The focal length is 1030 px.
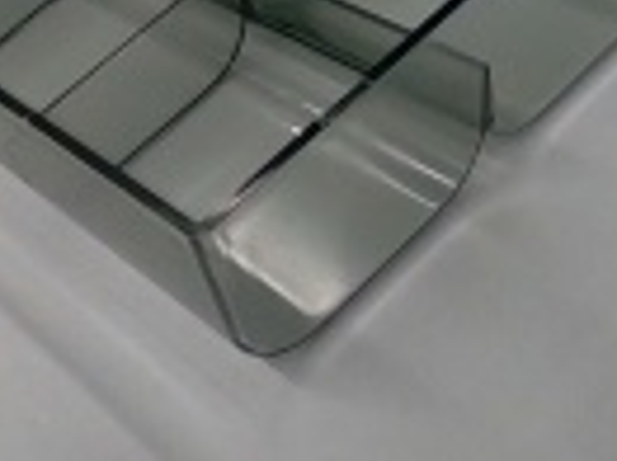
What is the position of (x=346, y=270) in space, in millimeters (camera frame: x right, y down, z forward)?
(6, 7, 177)

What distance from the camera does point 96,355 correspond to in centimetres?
18.7

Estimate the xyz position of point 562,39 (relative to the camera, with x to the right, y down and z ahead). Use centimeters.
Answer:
(4.3, -3.3, 19.2)

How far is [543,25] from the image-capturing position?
0.184 meters

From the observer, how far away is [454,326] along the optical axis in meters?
0.180

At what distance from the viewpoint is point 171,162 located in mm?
212

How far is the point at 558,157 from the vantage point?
0.652 ft

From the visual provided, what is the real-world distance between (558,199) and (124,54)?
0.335ft

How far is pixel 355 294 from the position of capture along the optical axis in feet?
0.614

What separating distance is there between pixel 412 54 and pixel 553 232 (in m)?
0.049

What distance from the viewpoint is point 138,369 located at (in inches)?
7.23

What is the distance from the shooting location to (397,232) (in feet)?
0.600

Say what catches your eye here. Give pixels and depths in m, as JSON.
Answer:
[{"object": "box", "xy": [355, 214], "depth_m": 0.169}]

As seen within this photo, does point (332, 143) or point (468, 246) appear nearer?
point (332, 143)

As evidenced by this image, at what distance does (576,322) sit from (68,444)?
0.289 feet

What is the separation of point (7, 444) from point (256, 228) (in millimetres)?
67

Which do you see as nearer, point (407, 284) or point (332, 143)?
point (332, 143)
